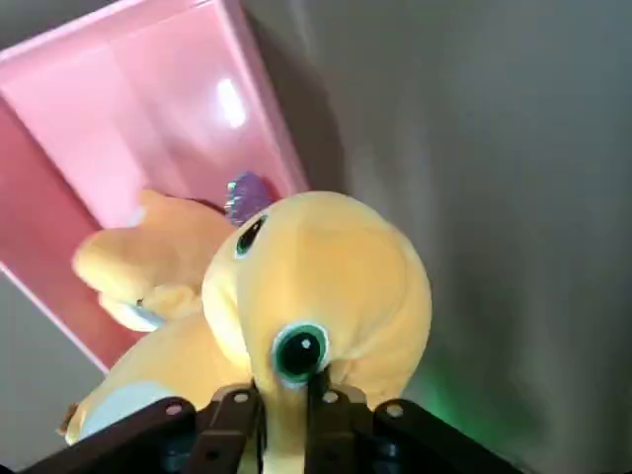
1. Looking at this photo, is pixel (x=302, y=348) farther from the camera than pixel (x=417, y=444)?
Yes.
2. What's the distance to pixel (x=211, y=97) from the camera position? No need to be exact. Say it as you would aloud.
Thirteen inches.
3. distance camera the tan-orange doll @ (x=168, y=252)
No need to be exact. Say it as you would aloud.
Twelve inches.
